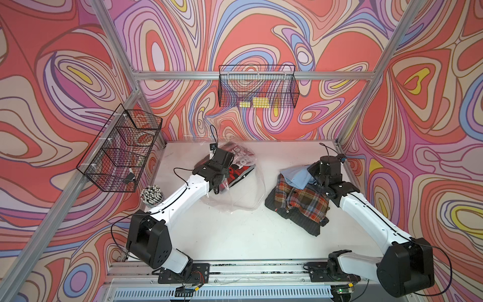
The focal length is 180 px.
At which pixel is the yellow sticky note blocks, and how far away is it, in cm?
(259, 102), 84.0 cm
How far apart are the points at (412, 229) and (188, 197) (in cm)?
86.9
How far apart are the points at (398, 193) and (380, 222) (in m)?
0.451
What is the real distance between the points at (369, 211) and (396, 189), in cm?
43.8
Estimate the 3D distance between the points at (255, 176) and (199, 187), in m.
0.552
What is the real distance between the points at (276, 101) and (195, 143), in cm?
58.2
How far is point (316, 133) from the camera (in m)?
1.240
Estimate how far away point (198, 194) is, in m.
0.548
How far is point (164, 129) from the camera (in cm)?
118.8
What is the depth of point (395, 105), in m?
0.808
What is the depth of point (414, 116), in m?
0.714
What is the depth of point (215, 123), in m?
1.165
